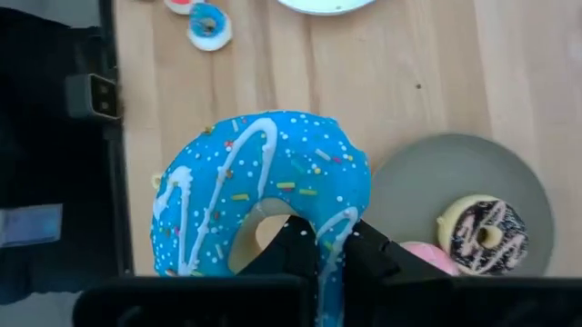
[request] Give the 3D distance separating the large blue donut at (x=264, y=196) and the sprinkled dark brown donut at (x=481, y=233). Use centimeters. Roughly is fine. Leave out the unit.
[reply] 30
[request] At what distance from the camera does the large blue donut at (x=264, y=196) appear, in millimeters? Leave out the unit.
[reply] 89
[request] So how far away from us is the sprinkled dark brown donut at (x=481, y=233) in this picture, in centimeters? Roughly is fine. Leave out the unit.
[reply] 30
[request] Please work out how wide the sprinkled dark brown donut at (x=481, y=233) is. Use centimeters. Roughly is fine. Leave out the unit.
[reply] 8
